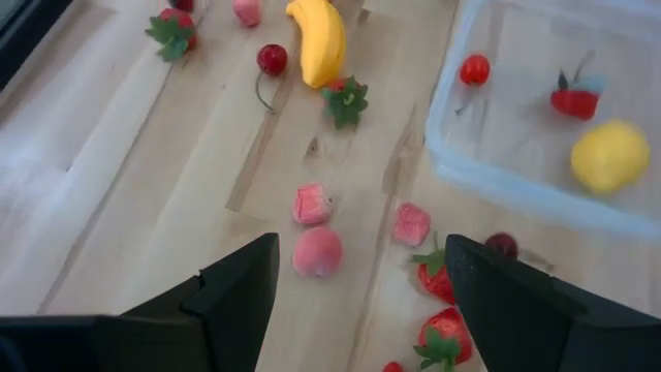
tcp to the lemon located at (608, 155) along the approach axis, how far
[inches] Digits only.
4.8

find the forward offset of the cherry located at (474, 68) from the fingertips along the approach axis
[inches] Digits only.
7.4

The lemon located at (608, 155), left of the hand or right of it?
right

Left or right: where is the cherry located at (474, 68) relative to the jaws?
right

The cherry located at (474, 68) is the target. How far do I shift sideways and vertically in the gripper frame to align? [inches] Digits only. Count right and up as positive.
(4.0, 2.2)

